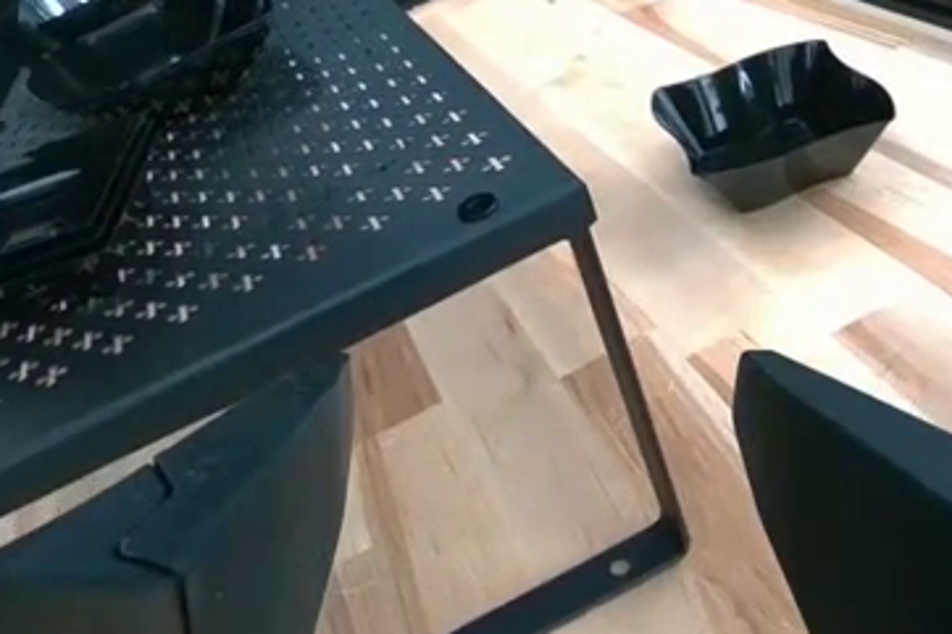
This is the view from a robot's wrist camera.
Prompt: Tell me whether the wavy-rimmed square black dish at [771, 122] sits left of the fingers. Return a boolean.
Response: false

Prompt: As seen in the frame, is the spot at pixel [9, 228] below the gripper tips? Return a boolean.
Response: false

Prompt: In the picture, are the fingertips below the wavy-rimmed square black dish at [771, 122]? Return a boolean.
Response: true

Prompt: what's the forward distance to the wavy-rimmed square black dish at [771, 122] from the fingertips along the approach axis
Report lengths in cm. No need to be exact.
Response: 29

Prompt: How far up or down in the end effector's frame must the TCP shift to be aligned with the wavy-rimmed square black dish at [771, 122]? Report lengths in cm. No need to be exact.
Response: down by 3

